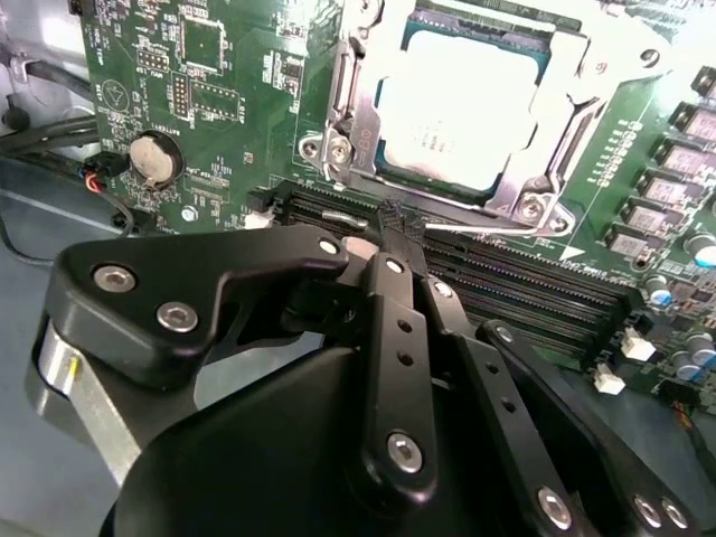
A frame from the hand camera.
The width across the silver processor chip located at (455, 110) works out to 5 cm.
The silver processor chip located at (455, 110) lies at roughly 14 cm from the camera.
